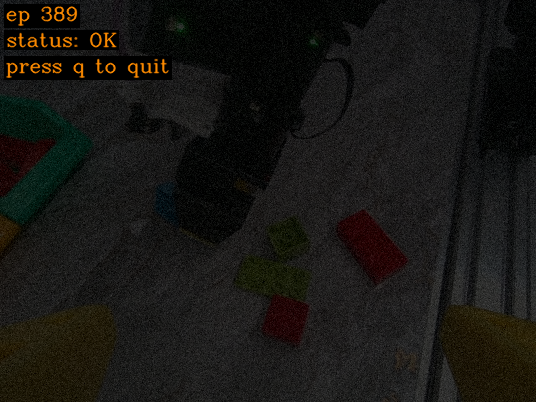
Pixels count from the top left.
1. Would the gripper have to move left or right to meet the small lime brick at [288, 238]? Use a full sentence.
From the hand's current position, the small lime brick at [288, 238] is to the right.
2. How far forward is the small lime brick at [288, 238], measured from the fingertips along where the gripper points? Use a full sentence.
Along where the gripper points, the separation between its tips and the small lime brick at [288, 238] is 19.8cm.
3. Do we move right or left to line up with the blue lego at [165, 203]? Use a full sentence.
Relative to the end effector, the blue lego at [165, 203] falls on the left.
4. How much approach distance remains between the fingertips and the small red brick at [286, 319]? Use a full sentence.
Measured along the approach axis, the fingertips are short of the small red brick at [286, 319] by 12.9cm.
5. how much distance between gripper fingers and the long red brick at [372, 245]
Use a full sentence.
The gap from the gripper tips to the long red brick at [372, 245] is around 21.6cm.
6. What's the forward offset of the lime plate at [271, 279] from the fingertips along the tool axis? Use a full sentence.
The along-axis distance from the fingertips to the lime plate at [271, 279] works out to 16.6cm.
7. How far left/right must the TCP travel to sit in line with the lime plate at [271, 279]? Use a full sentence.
The TCP must translate sideways to align with the lime plate at [271, 279], by 0.4cm to the left.
